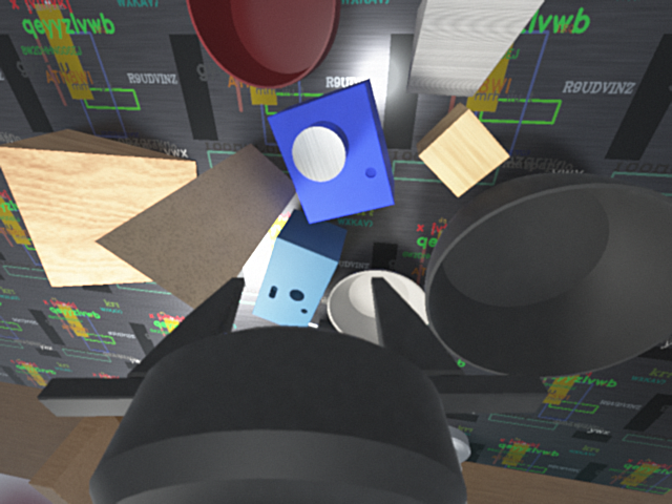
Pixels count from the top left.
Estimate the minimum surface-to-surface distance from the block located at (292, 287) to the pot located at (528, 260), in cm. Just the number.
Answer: 8
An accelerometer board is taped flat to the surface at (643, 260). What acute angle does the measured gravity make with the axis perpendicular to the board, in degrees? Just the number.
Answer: 72
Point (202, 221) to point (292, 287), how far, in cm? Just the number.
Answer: 13
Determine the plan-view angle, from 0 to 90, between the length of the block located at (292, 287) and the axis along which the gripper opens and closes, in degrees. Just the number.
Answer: 69
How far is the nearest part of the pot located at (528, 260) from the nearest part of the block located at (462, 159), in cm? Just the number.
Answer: 1
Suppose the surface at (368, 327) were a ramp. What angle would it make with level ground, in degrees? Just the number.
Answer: 50
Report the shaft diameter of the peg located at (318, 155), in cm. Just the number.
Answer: 4
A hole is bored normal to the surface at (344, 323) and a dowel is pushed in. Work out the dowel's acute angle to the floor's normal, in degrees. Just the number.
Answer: 58
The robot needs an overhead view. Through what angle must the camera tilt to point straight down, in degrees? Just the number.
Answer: 34
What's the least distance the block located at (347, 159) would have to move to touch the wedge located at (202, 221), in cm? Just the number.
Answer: 2
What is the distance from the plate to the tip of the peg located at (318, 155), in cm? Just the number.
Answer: 2
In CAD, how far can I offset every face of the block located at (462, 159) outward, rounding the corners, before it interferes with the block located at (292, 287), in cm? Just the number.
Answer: 11
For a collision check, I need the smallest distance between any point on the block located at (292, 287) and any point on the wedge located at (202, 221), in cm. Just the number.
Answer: 1
